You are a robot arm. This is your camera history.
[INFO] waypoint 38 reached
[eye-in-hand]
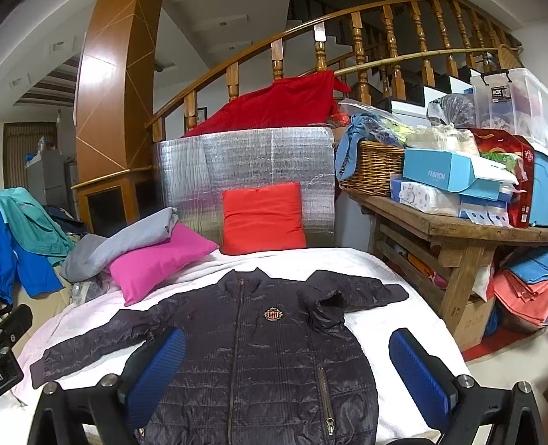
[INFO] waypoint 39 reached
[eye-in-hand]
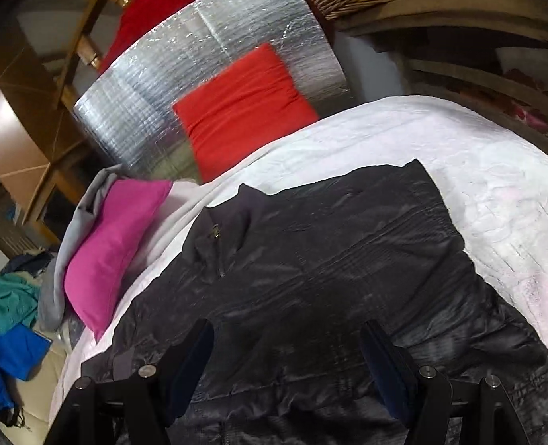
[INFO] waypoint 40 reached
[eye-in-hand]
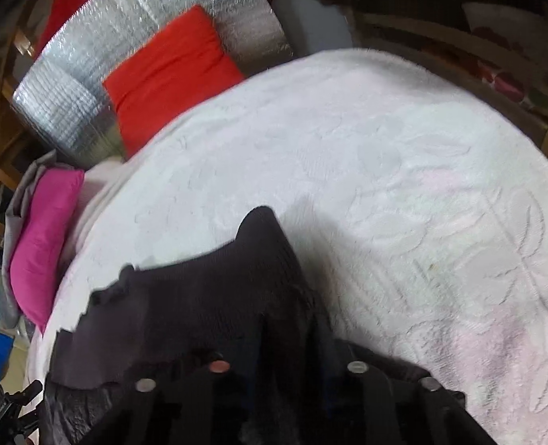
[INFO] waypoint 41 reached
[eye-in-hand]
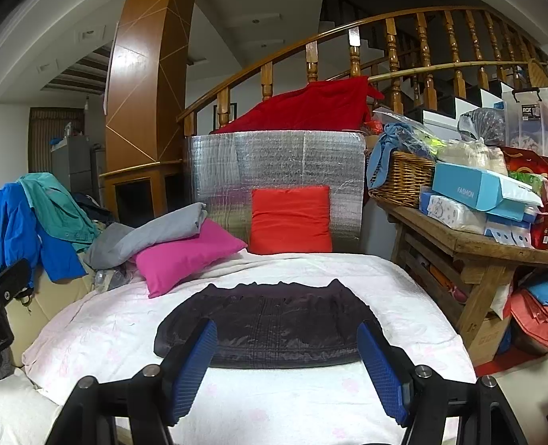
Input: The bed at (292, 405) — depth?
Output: Its depth is about 35.7 centimeters.
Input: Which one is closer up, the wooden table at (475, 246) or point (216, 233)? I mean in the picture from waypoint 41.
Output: I'd say the wooden table at (475, 246).
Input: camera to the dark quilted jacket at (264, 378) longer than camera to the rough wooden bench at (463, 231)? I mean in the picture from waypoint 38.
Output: No
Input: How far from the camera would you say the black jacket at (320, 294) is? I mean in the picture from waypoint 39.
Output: 19.7 centimeters.
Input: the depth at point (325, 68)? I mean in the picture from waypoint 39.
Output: Close to 73.8 centimeters.
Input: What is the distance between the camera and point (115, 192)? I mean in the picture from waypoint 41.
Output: 119.3 centimeters or so.
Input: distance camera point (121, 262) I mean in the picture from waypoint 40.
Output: Close to 29.6 centimeters.
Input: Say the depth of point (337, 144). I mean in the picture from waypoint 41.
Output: About 121.9 centimeters from the camera.
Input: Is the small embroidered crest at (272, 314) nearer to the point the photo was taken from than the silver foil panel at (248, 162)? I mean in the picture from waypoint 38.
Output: Yes
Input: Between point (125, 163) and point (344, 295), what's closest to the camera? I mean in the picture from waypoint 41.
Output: The nearer one is point (344, 295).
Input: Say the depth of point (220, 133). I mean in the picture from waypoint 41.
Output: It's roughly 128.5 centimeters from the lens.
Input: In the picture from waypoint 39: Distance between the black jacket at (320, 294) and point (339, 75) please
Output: Roughly 84.7 centimeters.
